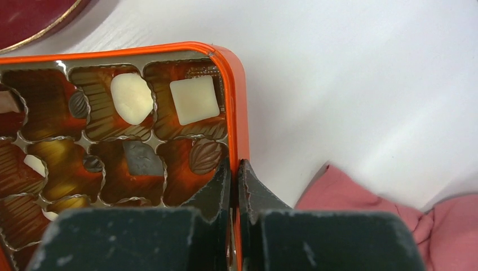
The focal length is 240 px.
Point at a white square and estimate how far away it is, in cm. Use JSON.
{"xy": [193, 92], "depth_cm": 15.6}
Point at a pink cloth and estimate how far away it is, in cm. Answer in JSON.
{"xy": [443, 228], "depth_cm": 27.2}
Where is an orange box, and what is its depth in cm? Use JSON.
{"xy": [42, 132], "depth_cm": 18.5}
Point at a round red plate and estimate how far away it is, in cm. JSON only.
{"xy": [32, 18], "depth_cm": 21.3}
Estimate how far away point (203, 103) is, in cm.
15.9
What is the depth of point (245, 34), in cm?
24.3
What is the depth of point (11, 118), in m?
0.174
